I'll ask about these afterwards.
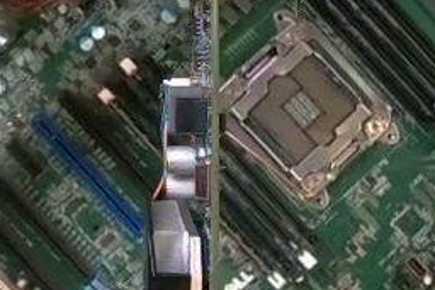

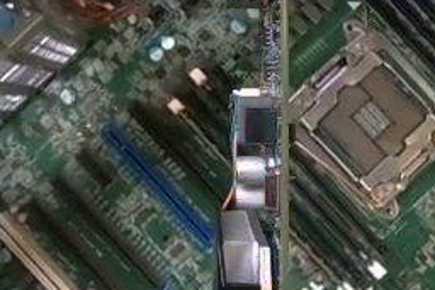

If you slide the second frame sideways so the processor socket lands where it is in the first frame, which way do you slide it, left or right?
left
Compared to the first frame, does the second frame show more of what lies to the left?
yes
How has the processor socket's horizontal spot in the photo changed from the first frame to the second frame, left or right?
right
